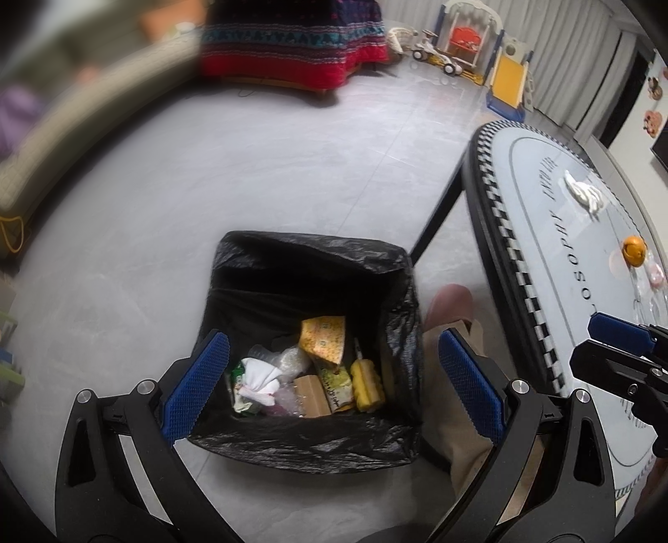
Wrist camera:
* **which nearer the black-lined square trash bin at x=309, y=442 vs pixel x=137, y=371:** the black-lined square trash bin at x=309, y=442
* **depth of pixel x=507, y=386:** 6.4 cm
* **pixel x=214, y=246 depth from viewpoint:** 64.9 cm
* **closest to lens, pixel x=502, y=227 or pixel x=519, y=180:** pixel x=502, y=227
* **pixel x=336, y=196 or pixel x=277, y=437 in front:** pixel x=277, y=437
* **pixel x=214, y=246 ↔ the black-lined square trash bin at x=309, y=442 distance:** 54.7 cm
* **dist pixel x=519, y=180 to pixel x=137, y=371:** 82.9 cm
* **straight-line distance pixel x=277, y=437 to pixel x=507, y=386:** 34.1 cm
